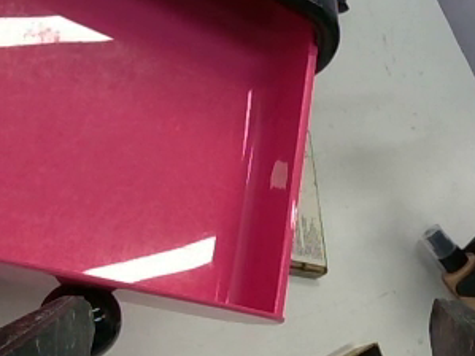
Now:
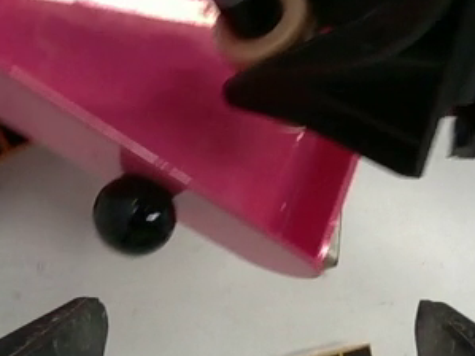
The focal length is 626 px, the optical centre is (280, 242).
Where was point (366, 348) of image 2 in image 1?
[374, 348]
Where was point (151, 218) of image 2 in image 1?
[98, 319]
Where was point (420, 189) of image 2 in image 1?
[400, 167]
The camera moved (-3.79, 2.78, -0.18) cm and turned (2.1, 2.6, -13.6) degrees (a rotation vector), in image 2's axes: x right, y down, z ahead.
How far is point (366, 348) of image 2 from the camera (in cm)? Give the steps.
Match in image 1: (374, 348)
Lens distortion: small
Without the rotation = (374, 348) rotated by (-2.1, -2.6, 13.6) degrees = (316, 387)
Disparity in x = 316 - 366 = -50 px
Pixels from centre = 316 - 280 = 36 px
Depth = (focal length * move right - pixels from centre * move ahead) / disparity = (626 * (-3.79) - 36 * (-0.18)) / (-50) = (-2372.54 - (-6.48)) / (-50) = -2366.06 / (-50) = 47.3 cm
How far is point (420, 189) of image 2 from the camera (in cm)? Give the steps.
Match in image 1: (400, 167)
Lens distortion: small
Without the rotation = (400, 167) rotated by (-2.1, -2.6, 13.6) degrees = (382, 217)
Disparity in x = 382 - 420 = -38 px
Pixels from centre = 382 - 280 = 102 px
Depth = (focal length * move right - pixels from centre * move ahead) / disparity = (626 * (-3.79) - 102 * (-0.18)) / (-38) = (-2372.54 - (-18.36)) / (-38) = -2354.18 / (-38) = 62.0 cm
